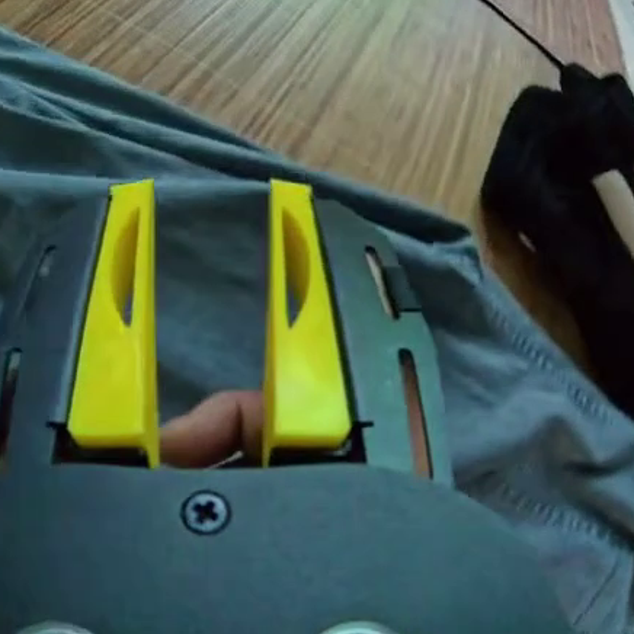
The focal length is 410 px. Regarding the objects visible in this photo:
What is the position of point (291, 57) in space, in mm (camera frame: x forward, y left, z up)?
(297, 13, 214)

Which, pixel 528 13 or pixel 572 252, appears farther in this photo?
pixel 528 13

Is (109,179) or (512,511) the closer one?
(109,179)

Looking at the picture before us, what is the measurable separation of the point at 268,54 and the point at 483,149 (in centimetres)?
21.3

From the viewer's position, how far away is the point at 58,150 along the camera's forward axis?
0.646 feet

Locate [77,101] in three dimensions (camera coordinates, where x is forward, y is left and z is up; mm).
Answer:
(211, 156, 139)

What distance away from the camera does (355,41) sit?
329 mm

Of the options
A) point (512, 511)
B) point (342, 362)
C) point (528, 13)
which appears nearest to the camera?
point (342, 362)

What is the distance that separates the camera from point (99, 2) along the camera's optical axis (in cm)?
24.2

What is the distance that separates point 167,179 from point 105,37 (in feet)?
0.525

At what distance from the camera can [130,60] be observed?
0.785 feet

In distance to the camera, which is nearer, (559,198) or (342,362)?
(342,362)

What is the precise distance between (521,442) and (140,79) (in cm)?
37.2

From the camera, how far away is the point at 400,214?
10.08 inches

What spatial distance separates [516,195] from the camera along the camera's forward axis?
1.051ft

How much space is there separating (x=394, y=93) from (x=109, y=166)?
0.833ft

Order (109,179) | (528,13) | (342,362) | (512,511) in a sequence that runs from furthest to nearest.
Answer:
(528,13) → (512,511) → (109,179) → (342,362)

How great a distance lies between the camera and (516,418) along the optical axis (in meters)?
0.267

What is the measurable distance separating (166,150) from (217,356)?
5.00 inches

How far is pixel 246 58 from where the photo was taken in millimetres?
279

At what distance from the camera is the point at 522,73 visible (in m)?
0.410

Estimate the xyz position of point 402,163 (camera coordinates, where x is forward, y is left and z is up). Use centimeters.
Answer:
(30.3, -7.0, 11.4)
